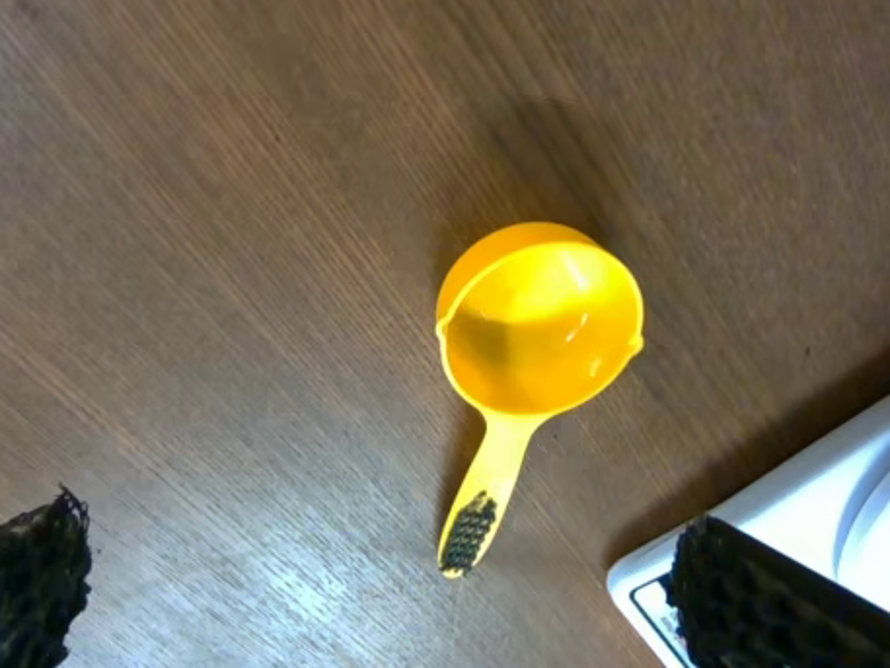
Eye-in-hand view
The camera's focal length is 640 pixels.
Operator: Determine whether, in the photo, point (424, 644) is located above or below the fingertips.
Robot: below
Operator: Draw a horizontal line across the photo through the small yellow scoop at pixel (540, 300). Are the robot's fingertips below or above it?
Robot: below
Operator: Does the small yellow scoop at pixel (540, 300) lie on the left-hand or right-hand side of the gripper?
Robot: right
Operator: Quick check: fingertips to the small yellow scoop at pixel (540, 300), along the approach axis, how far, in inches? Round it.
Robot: 5 in
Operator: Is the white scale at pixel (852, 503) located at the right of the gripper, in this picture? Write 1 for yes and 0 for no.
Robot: 1
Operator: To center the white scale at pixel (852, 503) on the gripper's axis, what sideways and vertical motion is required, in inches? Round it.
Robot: right 7 in and down 4 in
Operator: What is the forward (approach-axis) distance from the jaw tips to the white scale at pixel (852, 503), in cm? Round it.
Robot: 12 cm
